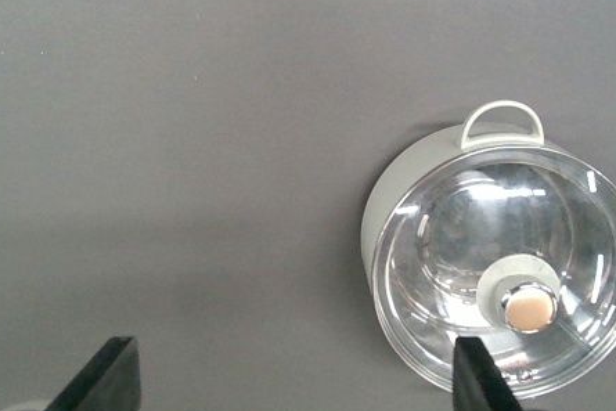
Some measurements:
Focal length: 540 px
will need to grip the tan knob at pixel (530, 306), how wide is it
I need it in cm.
My estimate is 4.2 cm.
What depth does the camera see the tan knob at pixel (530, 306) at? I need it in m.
0.418 m from the camera.
